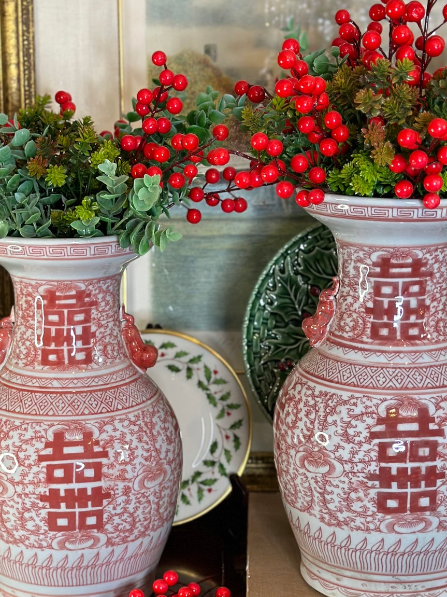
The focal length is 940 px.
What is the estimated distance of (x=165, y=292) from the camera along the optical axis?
1.03m

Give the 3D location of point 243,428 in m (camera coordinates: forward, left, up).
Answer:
(1.01, -0.02, -0.14)

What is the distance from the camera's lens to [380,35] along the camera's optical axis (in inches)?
29.4

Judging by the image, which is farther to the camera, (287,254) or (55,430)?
(287,254)

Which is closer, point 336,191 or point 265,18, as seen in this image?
point 336,191

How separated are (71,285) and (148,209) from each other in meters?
0.10

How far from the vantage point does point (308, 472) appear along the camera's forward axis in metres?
0.76

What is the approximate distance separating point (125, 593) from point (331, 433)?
0.24m

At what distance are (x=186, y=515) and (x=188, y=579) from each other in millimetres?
123

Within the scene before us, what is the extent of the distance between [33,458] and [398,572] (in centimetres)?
31

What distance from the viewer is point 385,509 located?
0.74m

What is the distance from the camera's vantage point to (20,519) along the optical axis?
0.77m

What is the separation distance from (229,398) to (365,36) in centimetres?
42

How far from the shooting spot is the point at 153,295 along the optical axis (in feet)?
3.39

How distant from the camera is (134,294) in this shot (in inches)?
40.6

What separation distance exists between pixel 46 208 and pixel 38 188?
3 cm

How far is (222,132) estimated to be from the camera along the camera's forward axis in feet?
2.46

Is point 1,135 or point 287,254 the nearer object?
point 1,135

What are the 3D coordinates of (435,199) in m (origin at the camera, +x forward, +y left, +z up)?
(0.68, -0.15, 0.07)

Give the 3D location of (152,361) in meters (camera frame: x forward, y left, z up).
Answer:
(0.84, 0.06, -0.06)

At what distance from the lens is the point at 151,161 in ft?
2.54
